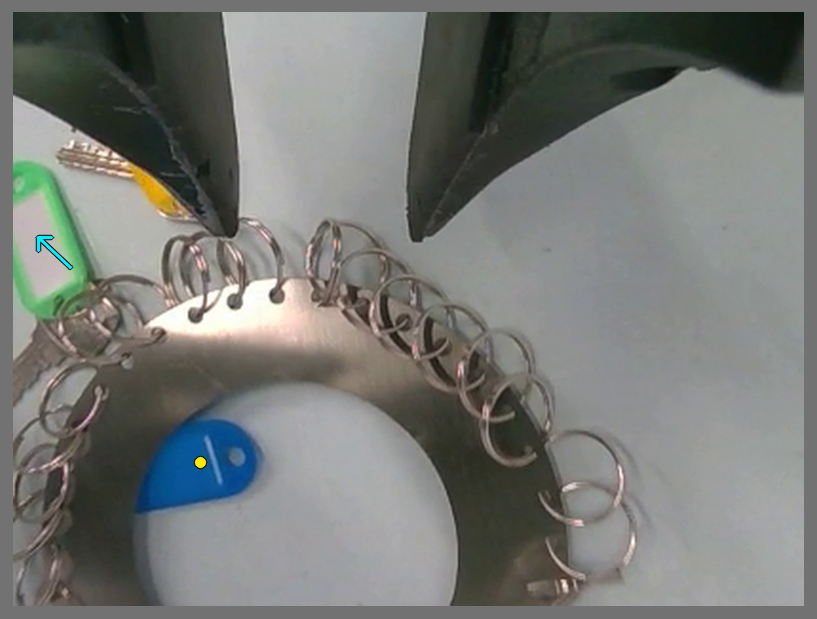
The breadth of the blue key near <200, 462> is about 2.3 centimetres.
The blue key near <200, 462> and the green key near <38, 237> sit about 8.1 centimetres from each other.
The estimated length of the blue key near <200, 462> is 3.2 centimetres.
